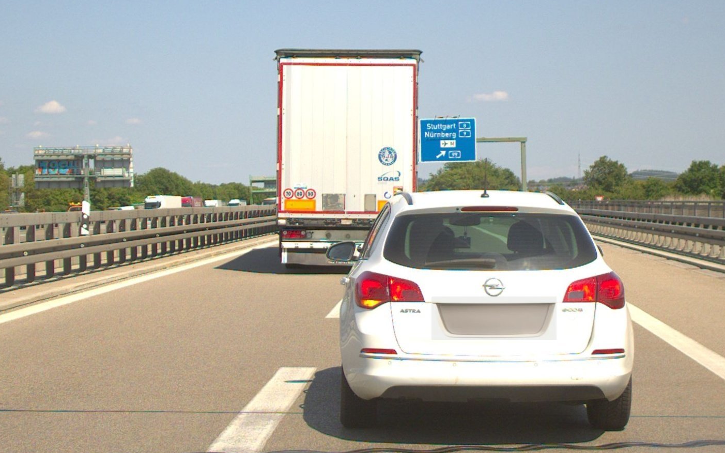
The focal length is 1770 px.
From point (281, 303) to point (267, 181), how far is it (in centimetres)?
821

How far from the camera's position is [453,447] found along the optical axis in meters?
9.98

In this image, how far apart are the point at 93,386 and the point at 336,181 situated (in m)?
18.2

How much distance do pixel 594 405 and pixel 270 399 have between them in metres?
3.82

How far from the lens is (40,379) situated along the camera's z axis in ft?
45.5

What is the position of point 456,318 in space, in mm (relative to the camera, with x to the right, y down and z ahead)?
(499, 488, 9473)

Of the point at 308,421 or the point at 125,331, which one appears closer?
the point at 308,421

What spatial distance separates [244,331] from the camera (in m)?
18.7

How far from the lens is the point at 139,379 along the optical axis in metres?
13.9

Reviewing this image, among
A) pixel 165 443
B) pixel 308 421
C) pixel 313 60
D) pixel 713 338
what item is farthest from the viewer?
pixel 313 60

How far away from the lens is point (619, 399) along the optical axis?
9409 millimetres

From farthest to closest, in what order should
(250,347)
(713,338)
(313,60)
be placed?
(313,60) > (713,338) > (250,347)

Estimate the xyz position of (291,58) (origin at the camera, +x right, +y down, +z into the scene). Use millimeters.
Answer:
(-1237, -2930, 30976)

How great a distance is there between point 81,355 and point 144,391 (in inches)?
115

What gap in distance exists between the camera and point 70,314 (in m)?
21.0

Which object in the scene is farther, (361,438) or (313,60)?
(313,60)

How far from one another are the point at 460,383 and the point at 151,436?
222 centimetres

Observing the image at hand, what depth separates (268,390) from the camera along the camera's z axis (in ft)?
43.3

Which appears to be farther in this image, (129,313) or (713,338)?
(129,313)

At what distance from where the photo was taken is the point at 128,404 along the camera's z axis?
12.4 metres

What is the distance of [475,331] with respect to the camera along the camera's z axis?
9540 mm

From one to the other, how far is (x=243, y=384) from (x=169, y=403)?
4.27 ft

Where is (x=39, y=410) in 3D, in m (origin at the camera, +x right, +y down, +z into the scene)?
(-2.21, 1.25, 12.07)
